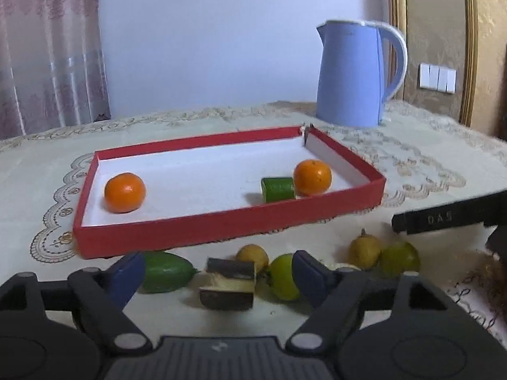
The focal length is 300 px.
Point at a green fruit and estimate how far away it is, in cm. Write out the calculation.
Location: (167, 272)
Endpoints: (169, 252), (169, 291)
Size in pixels = 291 - 252 = 39 px
Physical size ≈ 2.8 cm
Distance from the camera = focal length × physical size / size in pixels = 300 × 2.8 / 39 = 21.5 cm
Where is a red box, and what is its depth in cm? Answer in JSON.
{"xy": [203, 183], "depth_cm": 35.5}
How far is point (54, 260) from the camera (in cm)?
23.4
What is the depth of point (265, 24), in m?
1.06
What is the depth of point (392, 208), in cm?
29.5
